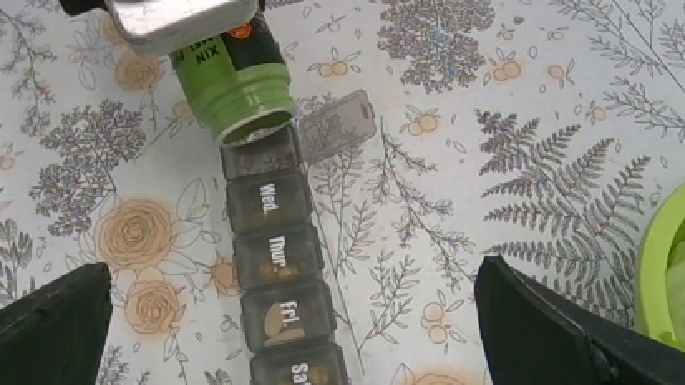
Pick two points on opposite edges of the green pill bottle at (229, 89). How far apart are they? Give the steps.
True span ≈ 4.6 cm
Endpoints: (192, 106), (284, 65)
Span in pixels = sqrt((284 - 192)^2 + (106 - 65)^2) = 101 px
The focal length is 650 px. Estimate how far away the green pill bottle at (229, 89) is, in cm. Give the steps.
Depth = focal length * true span / span in pixels = 650 * 4.6 / 101 = 29.6 cm
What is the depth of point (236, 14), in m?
0.185
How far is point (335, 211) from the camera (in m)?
0.331
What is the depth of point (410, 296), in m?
0.307
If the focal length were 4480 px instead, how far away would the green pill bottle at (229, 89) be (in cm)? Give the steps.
Depth = focal length * true span / span in pixels = 4480 * 4.6 / 101 = 204.0 cm
